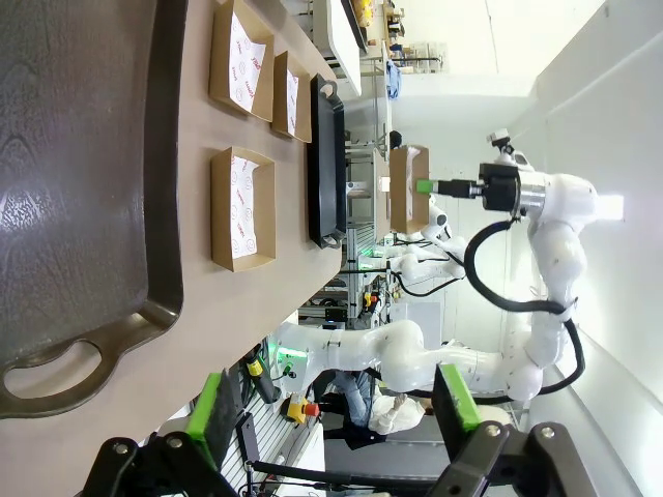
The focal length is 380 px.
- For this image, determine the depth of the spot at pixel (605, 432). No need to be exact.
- Its depth is about 81 in.
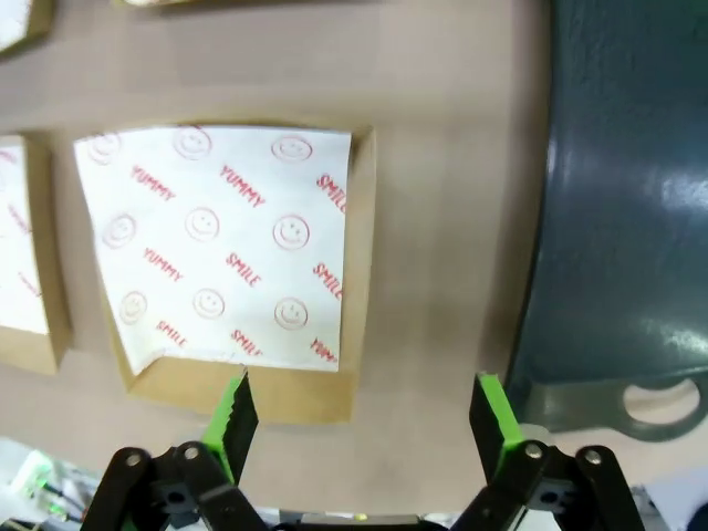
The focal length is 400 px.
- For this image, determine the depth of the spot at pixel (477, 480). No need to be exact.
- Its depth is about 10 in.
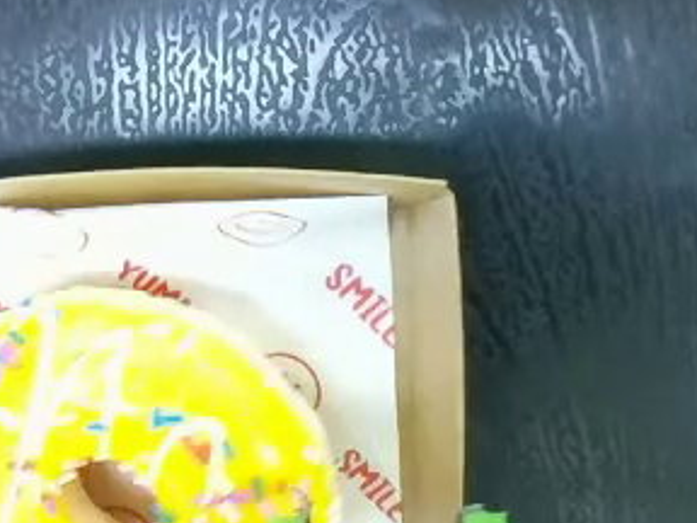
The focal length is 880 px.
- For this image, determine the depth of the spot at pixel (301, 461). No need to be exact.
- Its depth is about 7 in.
